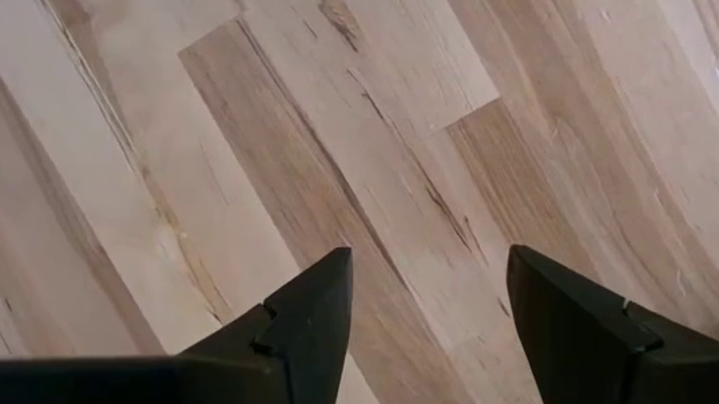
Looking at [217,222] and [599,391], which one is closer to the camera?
[599,391]

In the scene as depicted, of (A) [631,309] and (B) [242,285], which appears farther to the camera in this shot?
(B) [242,285]

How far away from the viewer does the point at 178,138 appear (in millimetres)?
234

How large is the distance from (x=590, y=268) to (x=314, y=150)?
0.152 metres

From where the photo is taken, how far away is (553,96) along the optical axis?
20.7 cm

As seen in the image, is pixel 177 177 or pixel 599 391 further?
pixel 177 177

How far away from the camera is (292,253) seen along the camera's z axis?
0.762 feet

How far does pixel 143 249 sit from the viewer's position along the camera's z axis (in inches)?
9.55

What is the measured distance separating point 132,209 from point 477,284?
7.35 inches

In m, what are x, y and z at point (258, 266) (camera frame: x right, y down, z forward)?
(-0.053, 0.034, 0.235)

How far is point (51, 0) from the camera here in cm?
23.6

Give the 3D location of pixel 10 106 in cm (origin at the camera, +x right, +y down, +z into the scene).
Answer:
(-18.6, -5.1, 24.4)

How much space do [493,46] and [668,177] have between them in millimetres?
109

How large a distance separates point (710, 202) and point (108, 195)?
0.311 meters

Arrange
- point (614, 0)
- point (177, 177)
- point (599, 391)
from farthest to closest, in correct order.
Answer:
1. point (177, 177)
2. point (614, 0)
3. point (599, 391)

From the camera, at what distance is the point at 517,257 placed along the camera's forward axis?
101 millimetres

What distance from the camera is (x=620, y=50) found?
0.201 meters

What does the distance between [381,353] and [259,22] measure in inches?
7.19

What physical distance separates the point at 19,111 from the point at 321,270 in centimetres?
24.0

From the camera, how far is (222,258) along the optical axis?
9.35 inches

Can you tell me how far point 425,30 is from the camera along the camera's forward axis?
21.3 centimetres

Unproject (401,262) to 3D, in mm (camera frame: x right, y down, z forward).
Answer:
(22, 31, 225)

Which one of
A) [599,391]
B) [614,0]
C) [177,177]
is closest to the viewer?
[599,391]
